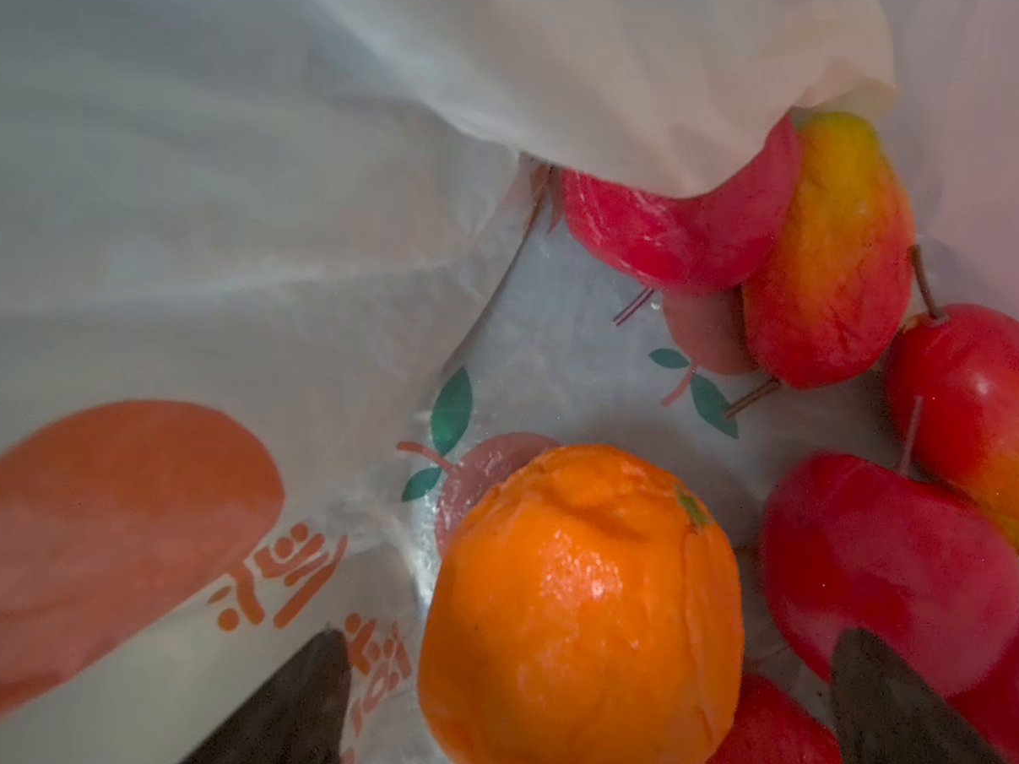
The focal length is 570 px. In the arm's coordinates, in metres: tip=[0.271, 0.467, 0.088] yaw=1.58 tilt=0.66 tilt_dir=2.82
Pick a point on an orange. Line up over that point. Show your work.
Orange: pixel (581, 630)
Spot straight below the gripper: (583, 642)
Gap right in the image: about 0.000 m
Gap up in the image: about 0.002 m
Image right, in the arm's axes = (cos(yaw), sin(yaw)) = (cos(1.58), sin(1.58)) = (-0.009, 1.000)
Image up, in the arm's axes = (-sin(yaw), cos(yaw)) = (-1.000, -0.009)
Move = gap right * image right + gap up * image up = 0.000 * (-0.009, 1.000) + 0.002 * (-1.000, -0.009) = (-0.002, 0.000) m
New position = tip + move = (0.271, 0.467) + (-0.002, 0.000) = (0.269, 0.467) m
Length of the move = sqrt((-0.002)^2 + 0.000^2) = 0.002 m
Already lined up (within 0.02 m)? 0.002 < 0.02, so yes
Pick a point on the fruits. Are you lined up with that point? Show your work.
Fruits: pixel (890, 566)
Spot straight below the gripper: (583, 642)
Gap right in the image: about 0.076 m
Gap up in the image: about 0.005 m
Image right, in the arm's axes = (cos(yaw), sin(yaw)) = (cos(1.58), sin(1.58)) = (-0.009, 1.000)
Image up, in the arm's axes = (-sin(yaw), cos(yaw)) = (-1.000, -0.009)
Move = gap right * image right + gap up * image up = 0.076 * (-0.009, 1.000) + 0.005 * (-1.000, -0.009) = (-0.006, 0.076) m
New position = tip + move = (0.271, 0.467) + (-0.006, 0.076) = (0.265, 0.543) m
Length of the move = sqrt((-0.006)^2 + 0.076^2) = 0.076 m
Lined up (within 0.02 m)? 0.076 >= 0.02, so no
